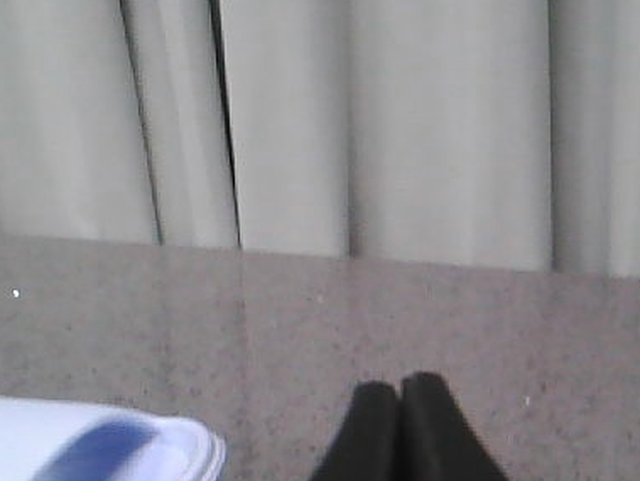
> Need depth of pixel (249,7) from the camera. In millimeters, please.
about 642 millimeters
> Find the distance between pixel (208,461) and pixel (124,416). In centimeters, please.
about 3 centimeters
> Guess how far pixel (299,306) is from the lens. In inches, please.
about 24 inches
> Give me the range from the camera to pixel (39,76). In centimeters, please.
about 72 centimeters
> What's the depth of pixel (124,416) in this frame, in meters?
about 0.30 meters
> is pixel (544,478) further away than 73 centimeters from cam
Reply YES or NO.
NO
